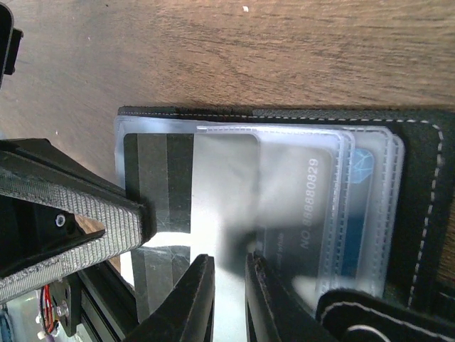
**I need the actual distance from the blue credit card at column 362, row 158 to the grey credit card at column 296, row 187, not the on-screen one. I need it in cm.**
2.0

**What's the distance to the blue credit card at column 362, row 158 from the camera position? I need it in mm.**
69

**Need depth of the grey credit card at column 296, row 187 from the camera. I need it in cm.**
8.1

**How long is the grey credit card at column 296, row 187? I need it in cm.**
4.1

